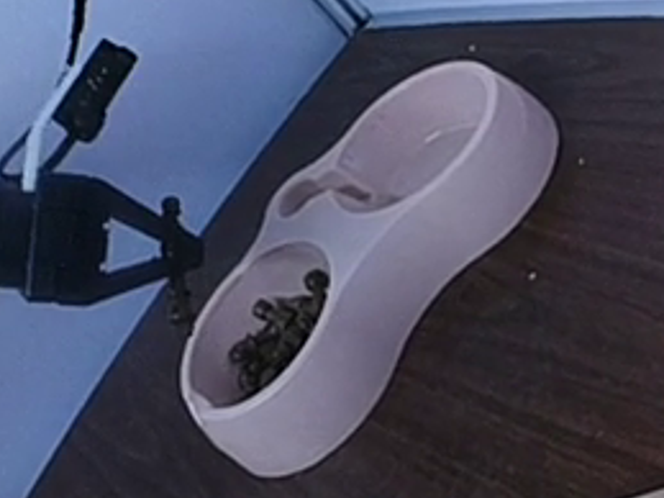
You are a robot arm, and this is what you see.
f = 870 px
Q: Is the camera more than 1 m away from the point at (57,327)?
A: No
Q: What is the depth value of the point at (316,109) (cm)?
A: Approx. 79.8 cm
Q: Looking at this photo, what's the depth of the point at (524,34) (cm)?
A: Approx. 64.6 cm
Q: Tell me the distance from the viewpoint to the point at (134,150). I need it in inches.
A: Approx. 32.4 in
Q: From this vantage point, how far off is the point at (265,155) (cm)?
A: Approx. 81.1 cm
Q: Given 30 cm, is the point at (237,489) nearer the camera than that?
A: No
